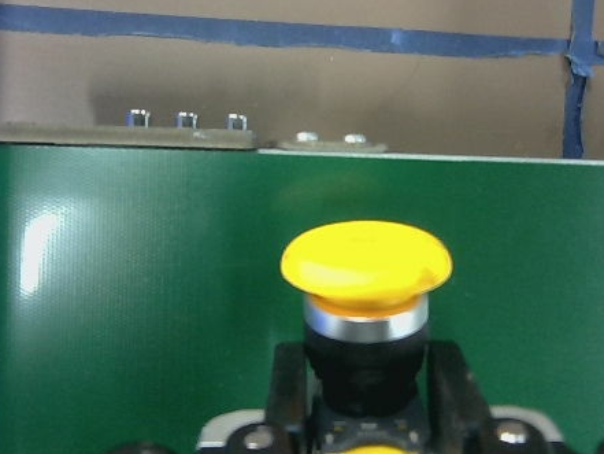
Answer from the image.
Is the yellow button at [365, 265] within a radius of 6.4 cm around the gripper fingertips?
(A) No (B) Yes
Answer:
B
